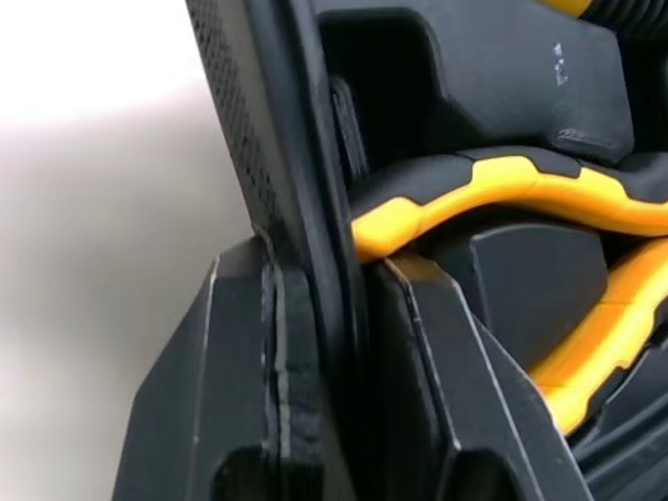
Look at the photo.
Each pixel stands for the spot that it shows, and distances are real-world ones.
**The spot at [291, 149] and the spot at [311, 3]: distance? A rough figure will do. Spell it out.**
two centimetres

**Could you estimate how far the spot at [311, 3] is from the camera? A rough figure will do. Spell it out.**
seven centimetres

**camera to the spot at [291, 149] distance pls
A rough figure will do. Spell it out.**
seven centimetres

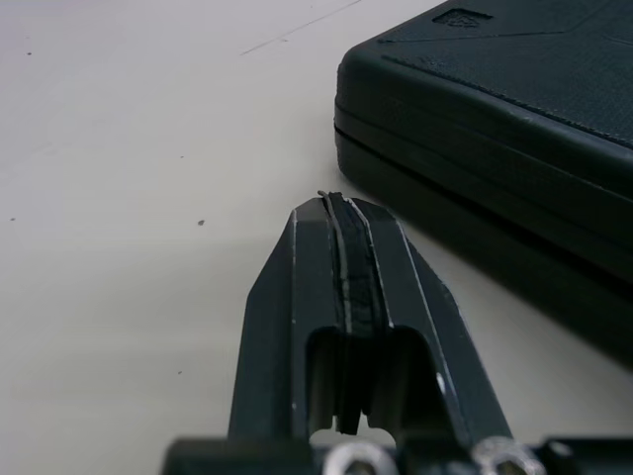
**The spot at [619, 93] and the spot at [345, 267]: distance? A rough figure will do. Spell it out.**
ten centimetres

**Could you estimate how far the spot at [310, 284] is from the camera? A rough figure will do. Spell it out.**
six centimetres

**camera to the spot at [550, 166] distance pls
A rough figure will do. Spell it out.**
ten centimetres

